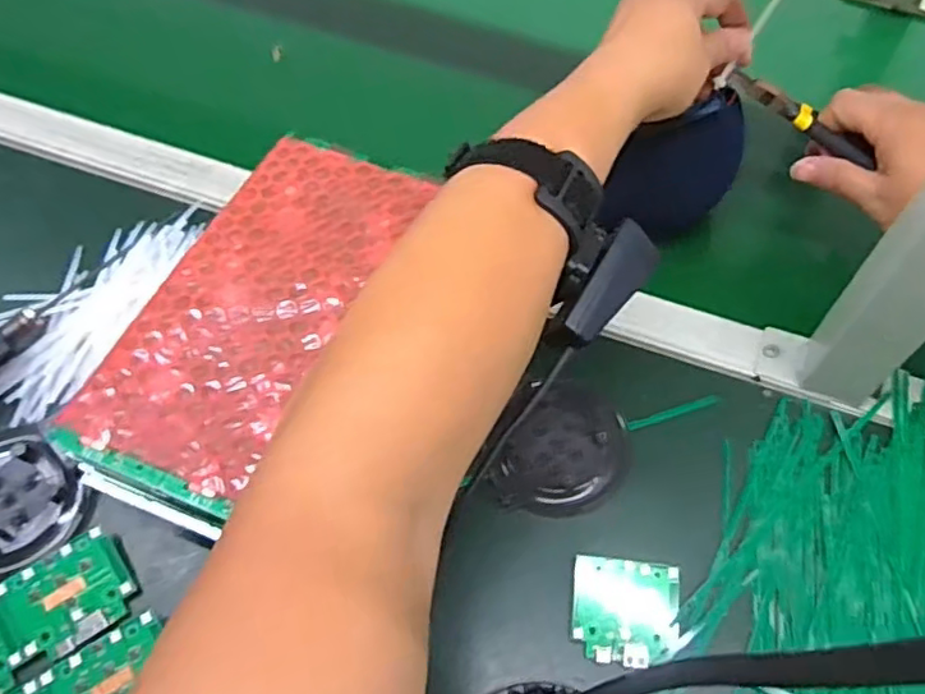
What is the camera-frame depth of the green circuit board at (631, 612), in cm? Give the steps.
Edges: (625, 559), (625, 669)
True size across the line of sight ≈ 6.1 cm
Size in pixels = 669 - 559 = 110 px
Focal length ≈ 720 px
Depth = focal length * true size / size in pixels = 720 * 6.1 / 110 = 39.9 cm
